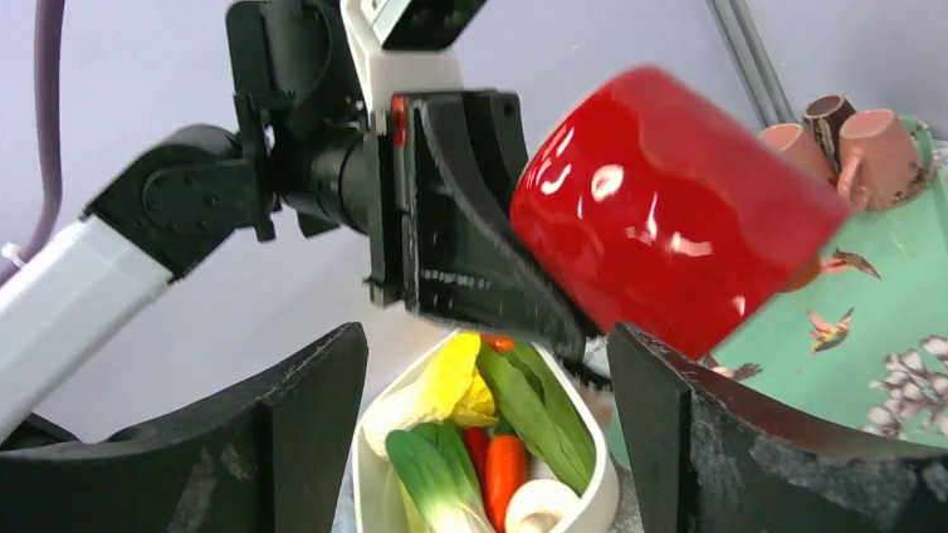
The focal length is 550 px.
Question: How far from the camera would you say the red mug at 670,223 is?
Answer: ~169 mm

Question: Hey, how wide's the red mug at 670,223?
Answer: ~87 mm

Question: How far off is the green bird-patterned tray at 866,348 from whoever took this picture?
Answer: ~466 mm

Question: How far apart are the green bird-patterned tray at 866,348 and the red mug at 670,223 in real space, point to point?
Answer: ~410 mm

